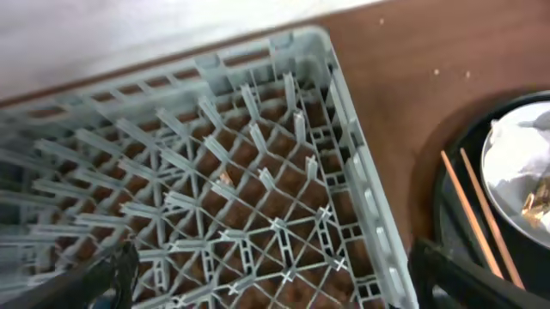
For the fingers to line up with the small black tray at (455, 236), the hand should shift 22.0 cm to the right.
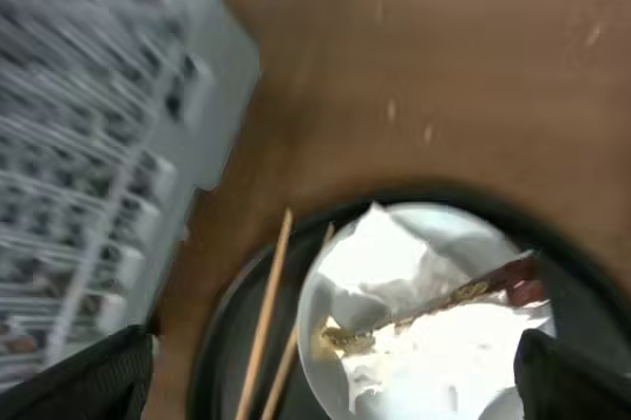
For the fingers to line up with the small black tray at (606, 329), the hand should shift 19.5 cm to the right.
